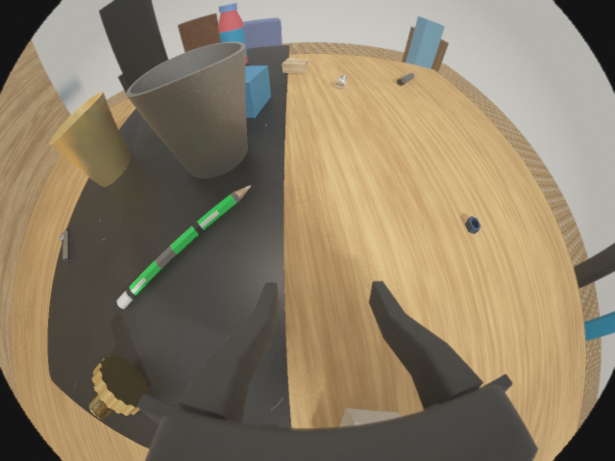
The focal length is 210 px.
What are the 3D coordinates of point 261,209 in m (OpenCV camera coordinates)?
(-0.032, -0.014, 0.142)

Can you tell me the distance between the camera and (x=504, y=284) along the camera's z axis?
0.391 feet

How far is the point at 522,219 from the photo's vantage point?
15.0 centimetres

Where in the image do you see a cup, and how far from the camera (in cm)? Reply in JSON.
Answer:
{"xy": [198, 107], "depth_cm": 9.2}

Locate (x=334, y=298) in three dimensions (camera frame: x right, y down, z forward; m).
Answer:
(0.016, 0.040, 0.119)

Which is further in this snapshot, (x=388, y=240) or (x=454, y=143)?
(x=454, y=143)

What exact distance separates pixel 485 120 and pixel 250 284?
44.5 centimetres

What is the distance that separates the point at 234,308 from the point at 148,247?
87 millimetres

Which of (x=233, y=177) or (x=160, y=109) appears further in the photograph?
(x=233, y=177)

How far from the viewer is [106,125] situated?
0.383 feet

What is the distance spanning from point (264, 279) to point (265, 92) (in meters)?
0.20

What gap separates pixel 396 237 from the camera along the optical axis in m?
0.14

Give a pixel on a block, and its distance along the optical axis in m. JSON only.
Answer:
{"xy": [257, 89], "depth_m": 0.175}

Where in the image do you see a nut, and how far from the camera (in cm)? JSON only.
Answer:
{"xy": [470, 227], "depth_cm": 13.7}

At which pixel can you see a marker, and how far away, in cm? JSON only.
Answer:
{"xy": [405, 79], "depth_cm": 25.1}

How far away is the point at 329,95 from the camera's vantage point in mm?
222

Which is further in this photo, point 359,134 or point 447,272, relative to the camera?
point 359,134

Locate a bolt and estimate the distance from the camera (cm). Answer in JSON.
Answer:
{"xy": [340, 82], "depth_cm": 22.2}

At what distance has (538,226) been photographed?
0.15 metres

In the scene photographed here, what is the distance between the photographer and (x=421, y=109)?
22.3 centimetres

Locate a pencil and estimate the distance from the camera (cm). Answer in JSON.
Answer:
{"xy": [180, 246], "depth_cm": 12.2}

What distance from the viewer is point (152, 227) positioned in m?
0.14

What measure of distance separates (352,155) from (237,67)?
0.384 ft
